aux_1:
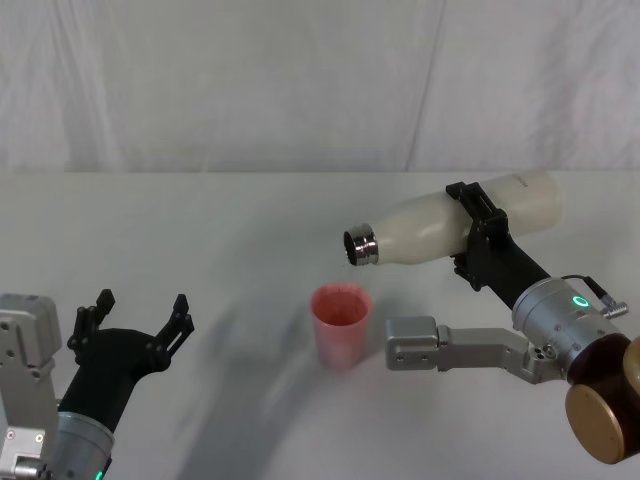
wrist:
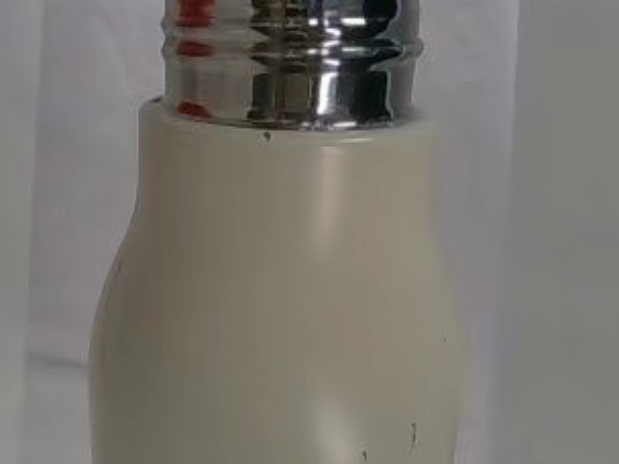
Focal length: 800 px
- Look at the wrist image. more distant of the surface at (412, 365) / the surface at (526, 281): surface at (526, 281)
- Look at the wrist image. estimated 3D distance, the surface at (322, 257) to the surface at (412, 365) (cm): 2.4
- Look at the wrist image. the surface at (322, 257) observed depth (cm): 11.6
